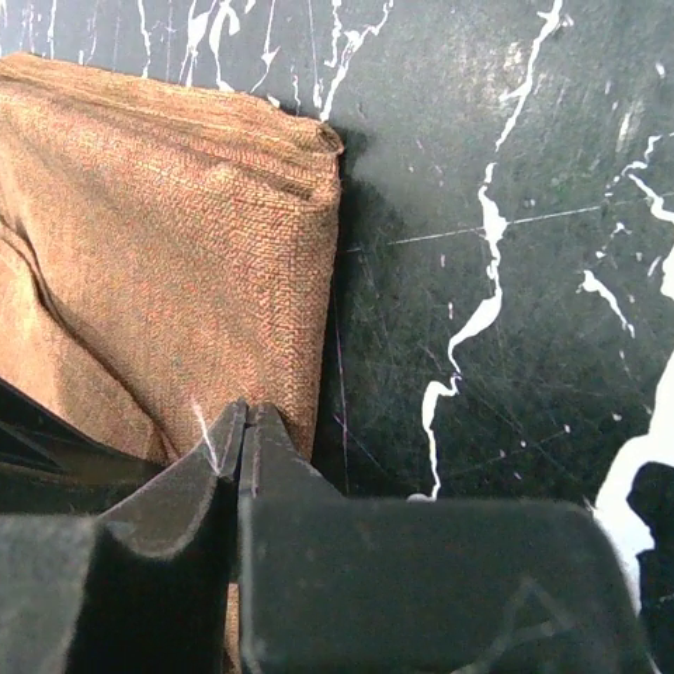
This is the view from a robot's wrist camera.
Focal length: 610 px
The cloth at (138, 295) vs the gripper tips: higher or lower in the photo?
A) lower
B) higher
B)
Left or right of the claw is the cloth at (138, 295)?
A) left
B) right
A)
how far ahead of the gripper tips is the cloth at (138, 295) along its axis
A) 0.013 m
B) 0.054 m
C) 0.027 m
B)
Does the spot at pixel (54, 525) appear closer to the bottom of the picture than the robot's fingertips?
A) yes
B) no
A)
